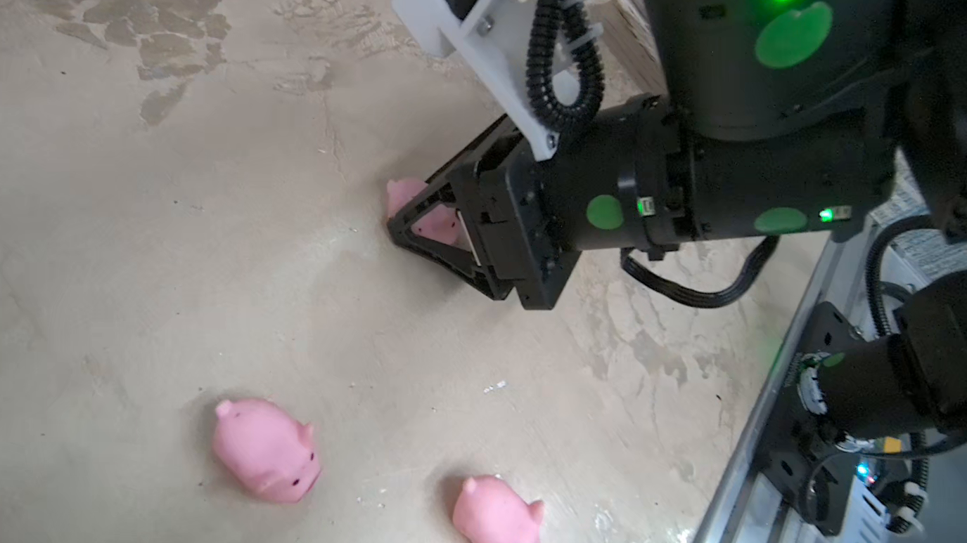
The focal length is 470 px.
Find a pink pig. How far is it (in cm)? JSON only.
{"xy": [261, 442], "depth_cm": 19.0}
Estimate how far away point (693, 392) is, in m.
0.331
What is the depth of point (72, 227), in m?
0.216
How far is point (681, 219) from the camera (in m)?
0.185
